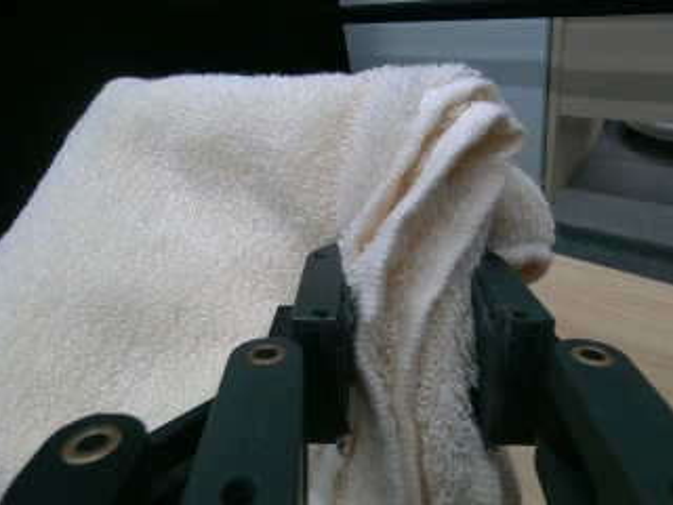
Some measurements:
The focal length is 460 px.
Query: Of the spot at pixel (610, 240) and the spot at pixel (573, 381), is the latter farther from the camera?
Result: Nope.
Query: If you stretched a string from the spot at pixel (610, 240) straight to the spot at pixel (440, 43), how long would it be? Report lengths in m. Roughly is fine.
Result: 0.8 m.
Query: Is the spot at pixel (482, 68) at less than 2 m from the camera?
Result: Yep.
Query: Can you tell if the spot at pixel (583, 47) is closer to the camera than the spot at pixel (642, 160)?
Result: Yep.
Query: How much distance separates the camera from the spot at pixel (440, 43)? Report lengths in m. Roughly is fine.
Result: 1.3 m.
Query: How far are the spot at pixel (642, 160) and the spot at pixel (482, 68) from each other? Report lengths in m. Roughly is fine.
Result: 0.7 m.
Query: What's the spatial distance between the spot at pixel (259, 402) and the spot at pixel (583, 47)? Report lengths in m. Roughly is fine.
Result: 1.4 m.
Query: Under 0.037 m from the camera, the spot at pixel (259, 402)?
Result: Nope.
